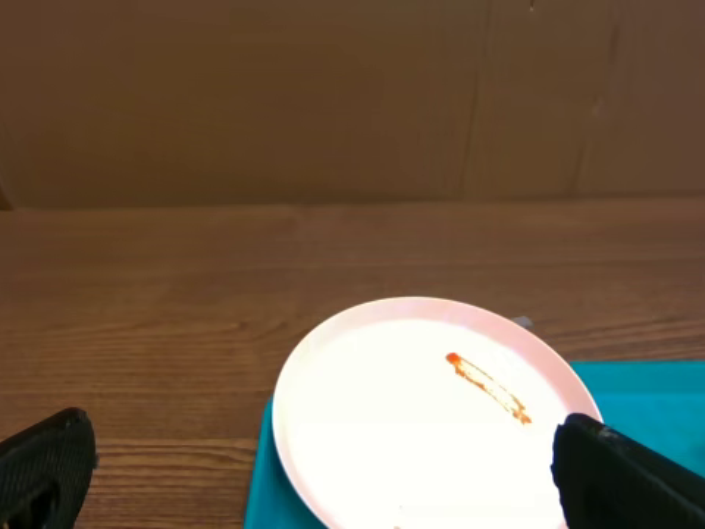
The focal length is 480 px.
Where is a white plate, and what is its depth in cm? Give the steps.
Location: (409, 454)
Opposite edges: (273, 412), (597, 412)
Apparent span = 597 − 273 = 324 px
Real span ≈ 18.4 cm
Distance = focal length × real span / apparent span = 480 × 18.4 / 324 = 27.3 cm
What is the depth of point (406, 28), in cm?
50.1
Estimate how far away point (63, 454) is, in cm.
8.5
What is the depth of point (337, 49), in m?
0.52
